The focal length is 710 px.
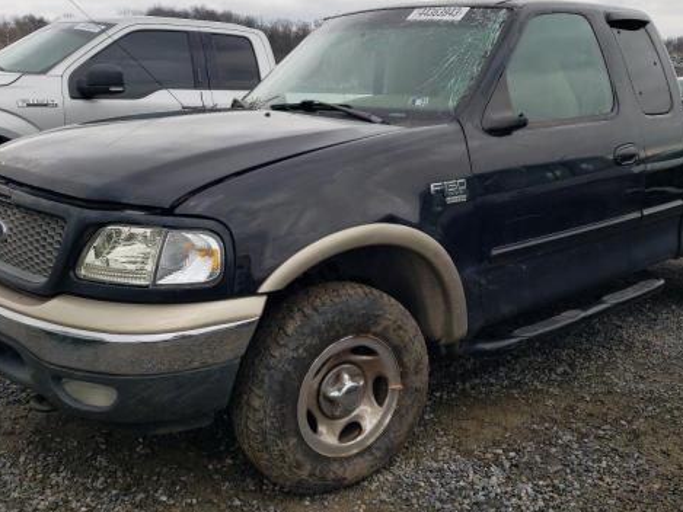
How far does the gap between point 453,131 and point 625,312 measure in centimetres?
257

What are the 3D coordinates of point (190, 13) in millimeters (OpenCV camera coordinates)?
(-1509, -2423, 7084)

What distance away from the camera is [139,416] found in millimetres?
2289

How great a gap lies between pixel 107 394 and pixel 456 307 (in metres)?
1.34

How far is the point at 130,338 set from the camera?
2.19m

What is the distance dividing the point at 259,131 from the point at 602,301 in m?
2.01

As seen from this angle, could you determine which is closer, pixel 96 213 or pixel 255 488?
pixel 96 213

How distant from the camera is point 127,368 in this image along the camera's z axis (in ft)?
7.25

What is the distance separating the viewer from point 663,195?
3.75 meters

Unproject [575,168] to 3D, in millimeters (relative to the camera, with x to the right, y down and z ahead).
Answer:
(1089, -409, 3216)

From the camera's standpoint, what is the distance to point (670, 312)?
4.71m

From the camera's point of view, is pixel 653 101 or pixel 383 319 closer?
pixel 383 319

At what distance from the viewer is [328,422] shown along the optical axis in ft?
8.67

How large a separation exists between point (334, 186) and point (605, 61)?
6.61 ft

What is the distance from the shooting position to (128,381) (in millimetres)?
2227

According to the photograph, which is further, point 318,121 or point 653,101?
point 653,101

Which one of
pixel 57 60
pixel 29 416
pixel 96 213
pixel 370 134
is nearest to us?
pixel 96 213

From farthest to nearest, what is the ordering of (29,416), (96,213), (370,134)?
(29,416) → (370,134) → (96,213)

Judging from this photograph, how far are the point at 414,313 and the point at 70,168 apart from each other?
142 centimetres

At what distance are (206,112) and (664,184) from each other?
8.02 ft

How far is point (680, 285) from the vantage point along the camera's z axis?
5275mm

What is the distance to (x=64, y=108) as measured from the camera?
5.49 meters

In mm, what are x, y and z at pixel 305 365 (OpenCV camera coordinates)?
(-121, 372, 2448)
